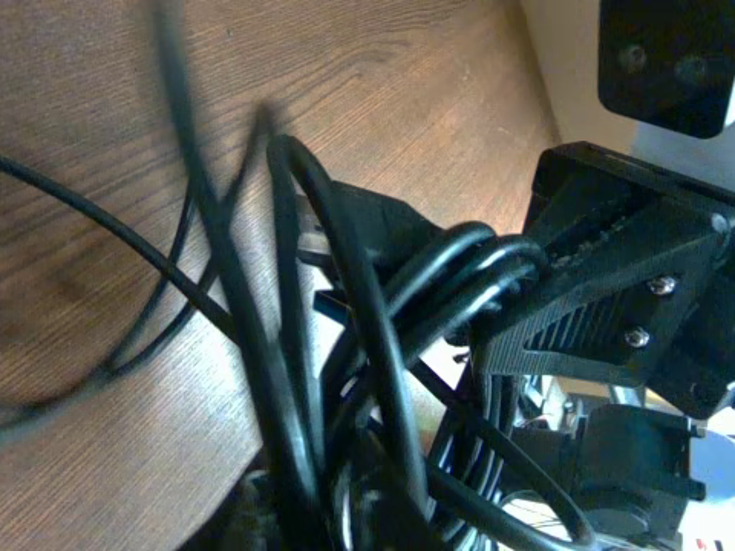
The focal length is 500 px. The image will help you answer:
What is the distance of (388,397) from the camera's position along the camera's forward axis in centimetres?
8.6

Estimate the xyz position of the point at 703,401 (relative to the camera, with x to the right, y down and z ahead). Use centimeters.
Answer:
(11.2, 4.2, 17.3)

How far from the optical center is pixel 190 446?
0.249m

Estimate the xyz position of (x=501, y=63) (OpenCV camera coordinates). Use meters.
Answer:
(0.170, -0.271, 0.646)

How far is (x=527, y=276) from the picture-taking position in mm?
143

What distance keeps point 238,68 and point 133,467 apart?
23.3cm

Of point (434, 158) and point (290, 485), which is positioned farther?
point (434, 158)

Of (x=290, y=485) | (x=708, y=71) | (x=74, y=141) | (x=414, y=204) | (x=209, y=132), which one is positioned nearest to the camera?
(x=290, y=485)

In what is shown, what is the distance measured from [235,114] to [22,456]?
210mm

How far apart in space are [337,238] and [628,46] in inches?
4.89

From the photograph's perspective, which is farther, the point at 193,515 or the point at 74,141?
the point at 193,515

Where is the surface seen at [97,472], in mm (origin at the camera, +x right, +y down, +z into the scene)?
(-120, 87, 211)

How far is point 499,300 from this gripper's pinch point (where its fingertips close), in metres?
0.073

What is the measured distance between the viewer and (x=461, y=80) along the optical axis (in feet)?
1.804

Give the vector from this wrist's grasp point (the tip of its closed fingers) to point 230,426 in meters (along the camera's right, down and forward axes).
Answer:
(-0.068, 0.049, 0.174)

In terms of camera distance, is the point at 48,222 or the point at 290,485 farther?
the point at 48,222

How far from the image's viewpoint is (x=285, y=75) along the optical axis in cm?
33.4

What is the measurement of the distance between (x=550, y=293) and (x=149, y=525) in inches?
8.24

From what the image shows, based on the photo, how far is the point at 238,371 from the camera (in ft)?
0.909

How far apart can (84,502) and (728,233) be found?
10.28 inches

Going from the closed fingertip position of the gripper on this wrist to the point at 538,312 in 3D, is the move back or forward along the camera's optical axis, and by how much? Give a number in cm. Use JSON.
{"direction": "forward", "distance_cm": 4.9}

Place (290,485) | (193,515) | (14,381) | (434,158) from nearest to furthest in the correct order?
(290,485), (14,381), (193,515), (434,158)

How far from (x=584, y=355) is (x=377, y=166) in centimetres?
27.5

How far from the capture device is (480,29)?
604 mm

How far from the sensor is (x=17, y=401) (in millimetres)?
190

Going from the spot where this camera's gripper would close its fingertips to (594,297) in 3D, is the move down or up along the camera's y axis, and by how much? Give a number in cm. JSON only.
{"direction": "up", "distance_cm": 2.7}

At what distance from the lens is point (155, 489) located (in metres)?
0.231
